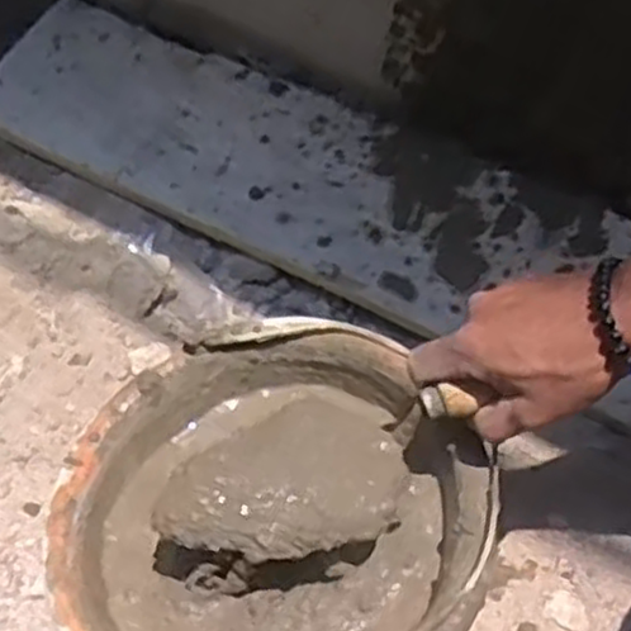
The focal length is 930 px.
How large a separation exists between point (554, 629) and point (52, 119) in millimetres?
680

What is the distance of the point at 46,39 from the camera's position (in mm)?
1017

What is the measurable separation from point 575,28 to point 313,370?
337 millimetres

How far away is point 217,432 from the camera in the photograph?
0.601 metres

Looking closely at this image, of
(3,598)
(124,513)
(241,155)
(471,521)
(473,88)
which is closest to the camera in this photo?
(471,521)

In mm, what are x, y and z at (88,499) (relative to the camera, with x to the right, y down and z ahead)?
(-133, 109, 555)

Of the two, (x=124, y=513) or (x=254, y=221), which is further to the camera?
(x=254, y=221)

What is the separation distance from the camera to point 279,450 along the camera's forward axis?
20.12 inches

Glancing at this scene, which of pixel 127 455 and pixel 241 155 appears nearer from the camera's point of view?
pixel 127 455

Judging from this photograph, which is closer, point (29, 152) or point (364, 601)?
point (364, 601)

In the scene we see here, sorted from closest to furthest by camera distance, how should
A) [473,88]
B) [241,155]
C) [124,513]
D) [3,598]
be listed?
[124,513] → [3,598] → [473,88] → [241,155]

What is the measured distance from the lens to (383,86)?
878mm

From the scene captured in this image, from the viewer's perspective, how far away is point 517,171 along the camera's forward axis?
2.739 feet

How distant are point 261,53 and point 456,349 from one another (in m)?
0.551

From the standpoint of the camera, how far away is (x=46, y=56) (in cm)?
100.7

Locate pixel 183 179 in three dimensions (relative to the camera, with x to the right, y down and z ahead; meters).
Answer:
(-0.121, -0.124, 0.893)

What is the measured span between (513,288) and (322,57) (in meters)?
0.478

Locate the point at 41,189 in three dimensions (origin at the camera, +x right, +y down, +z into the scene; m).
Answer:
(-0.260, -0.118, 0.937)

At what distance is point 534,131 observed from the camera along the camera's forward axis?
80.2cm

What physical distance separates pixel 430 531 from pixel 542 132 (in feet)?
1.310

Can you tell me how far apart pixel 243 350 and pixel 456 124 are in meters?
0.364

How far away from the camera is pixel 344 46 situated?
0.872 m

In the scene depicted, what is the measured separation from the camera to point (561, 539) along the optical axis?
658 millimetres
